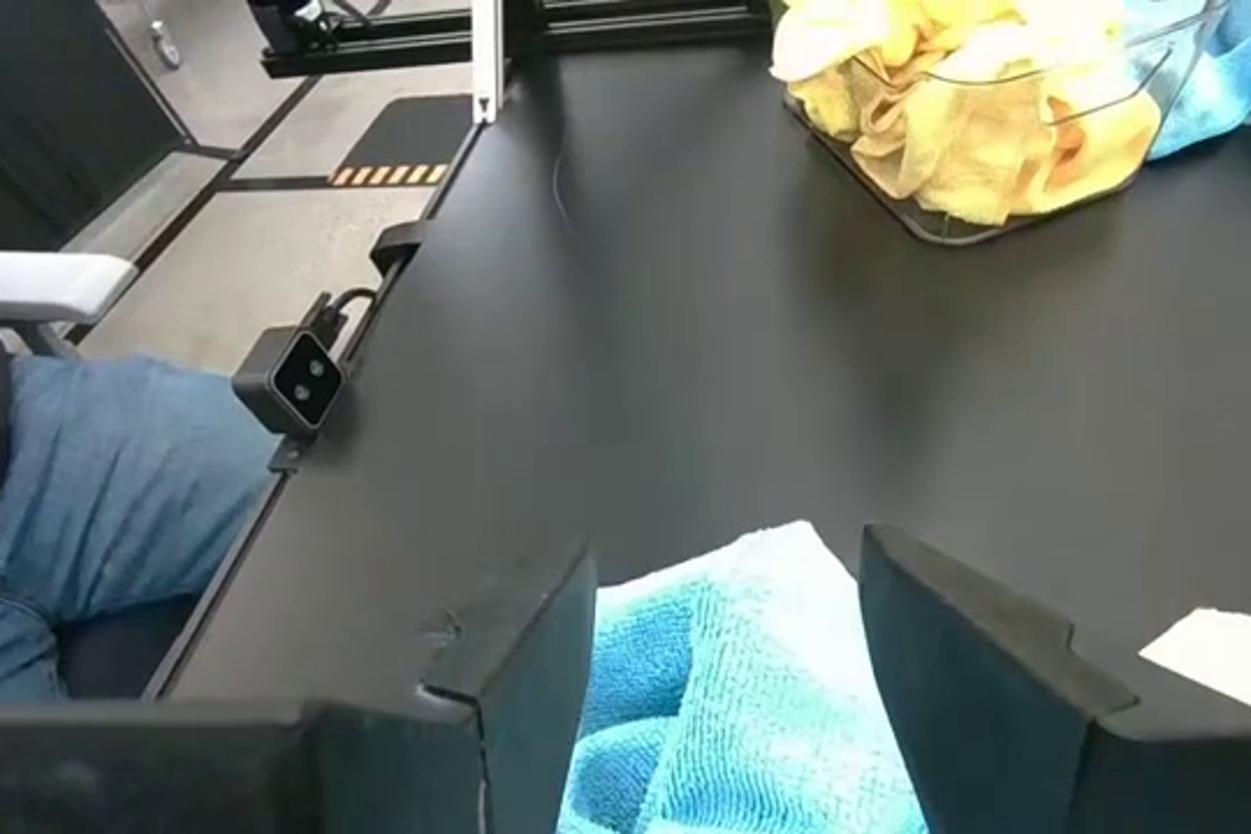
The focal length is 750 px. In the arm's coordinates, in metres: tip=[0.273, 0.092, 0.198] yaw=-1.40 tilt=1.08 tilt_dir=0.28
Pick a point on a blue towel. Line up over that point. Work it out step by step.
Blue towel: pixel (717, 672)
Spot straight below the gripper: (774, 704)
Offset right in the image ~ -0.012 m
Offset up in the image ~ 0.008 m
Image right, in the arm's axes = (cos(yaw), sin(yaw)) = (cos(-1.40), sin(-1.40)) = (0.170, -0.985)
Image up, in the arm's axes = (-sin(yaw), cos(yaw)) = (0.985, 0.170)
Move = offset right * image right + offset up * image up = -0.012 * (0.170, -0.985) + 0.008 * (0.985, 0.170) = (0.006, 0.013) m
New position = tip + move = (0.273, 0.092) + (0.006, 0.013) = (0.279, 0.105) m
Distance to move = sqrt(0.006**2 + 0.013**2) = 0.014 m
Lined up to begin with (within 0.02 m)? 0.014 < 0.02, so yes
